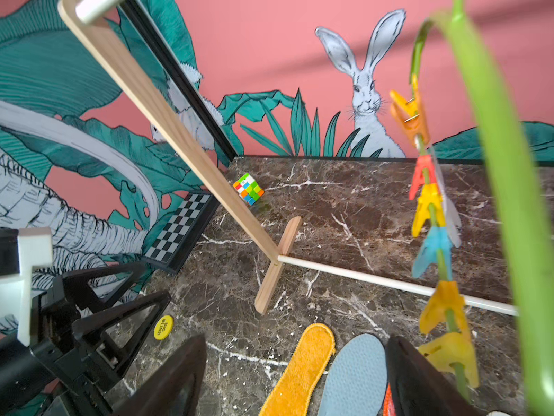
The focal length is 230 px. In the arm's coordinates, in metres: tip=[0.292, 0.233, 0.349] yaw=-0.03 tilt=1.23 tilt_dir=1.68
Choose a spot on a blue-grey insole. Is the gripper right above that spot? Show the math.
Blue-grey insole: at (355, 386)
Going straight down, the gripper lands at: (380, 414)
Gap right in the image ≈ -0.029 m
Gap up in the image ≈ 0.031 m
Image right, in the arm's axes = (cos(yaw), sin(yaw)) = (cos(-0.03), sin(-0.03)) = (1.000, -0.030)
Image up, in the arm's axes = (-sin(yaw), cos(yaw)) = (0.030, 1.000)
Move = gap right · image right + gap up · image up = -0.029 · (1.000, -0.030) + 0.031 · (0.030, 1.000) = (-0.028, 0.032) m
New position = tip + move = (0.292, 0.233) + (-0.028, 0.032) = (0.264, 0.265) m
Distance to move = √((-0.028)² + 0.032²) = 0.043 m
Lined up (within 0.02 m)? 0.043 ≥ 0.02, so no
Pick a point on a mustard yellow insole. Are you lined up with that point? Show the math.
Mustard yellow insole: at (288, 400)
Going straight down, the gripper lands at: (380, 414)
Gap right in the image ≈ -0.136 m
Gap up in the image ≈ 0.017 m
Image right, in the arm's axes = (cos(yaw), sin(yaw)) = (cos(-0.03), sin(-0.03)) = (1.000, -0.030)
Image up, in the arm's axes = (-sin(yaw), cos(yaw)) = (0.030, 1.000)
Move = gap right · image right + gap up · image up = -0.136 · (1.000, -0.030) + 0.017 · (0.030, 1.000) = (-0.135, 0.021) m
New position = tip + move = (0.292, 0.233) + (-0.135, 0.021) = (0.157, 0.254) m
Distance to move = √((-0.135)² + 0.021²) = 0.137 m
Lined up (within 0.02 m)? 0.137 ≥ 0.02, so no
